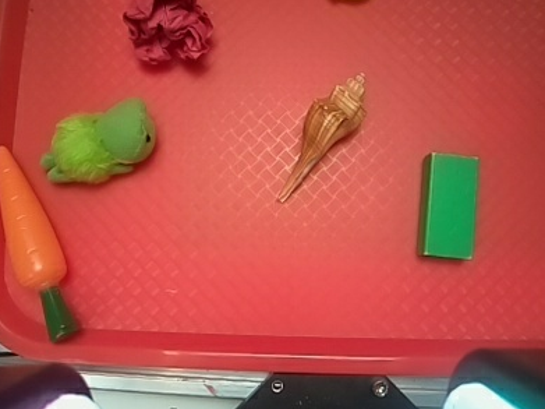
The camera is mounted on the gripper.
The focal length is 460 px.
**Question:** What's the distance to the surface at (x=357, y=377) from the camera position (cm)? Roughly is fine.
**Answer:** 25 cm.

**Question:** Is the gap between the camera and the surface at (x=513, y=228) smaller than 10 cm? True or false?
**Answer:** False.

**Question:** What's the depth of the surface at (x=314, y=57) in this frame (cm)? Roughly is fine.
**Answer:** 30 cm.

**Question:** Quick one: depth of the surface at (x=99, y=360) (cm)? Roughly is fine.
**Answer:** 26 cm.

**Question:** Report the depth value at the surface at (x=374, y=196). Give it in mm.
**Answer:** 284 mm.

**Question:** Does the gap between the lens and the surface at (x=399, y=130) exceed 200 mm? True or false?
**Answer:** True.

